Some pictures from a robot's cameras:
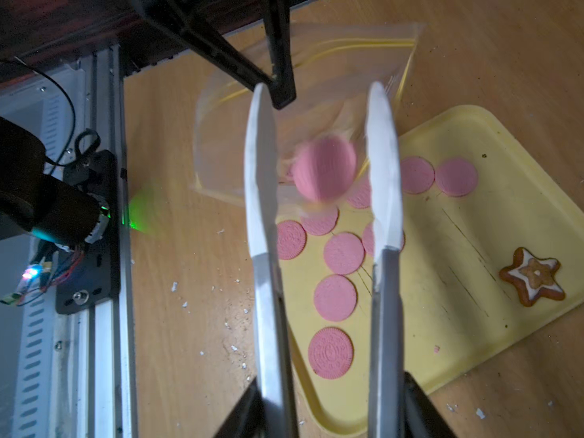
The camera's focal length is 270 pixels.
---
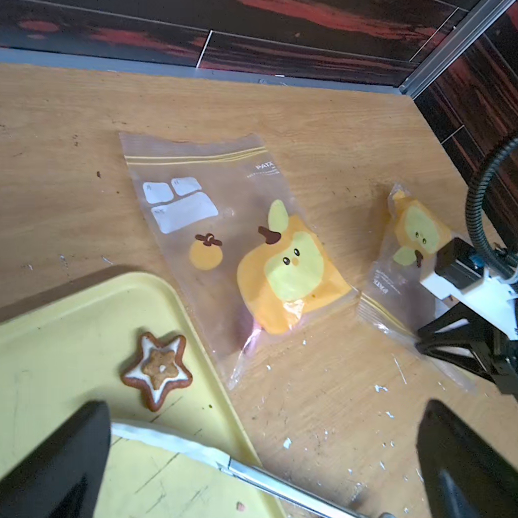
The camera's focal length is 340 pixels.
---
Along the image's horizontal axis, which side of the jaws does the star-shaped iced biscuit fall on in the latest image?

Left.

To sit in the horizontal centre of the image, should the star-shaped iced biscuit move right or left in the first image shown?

Left.

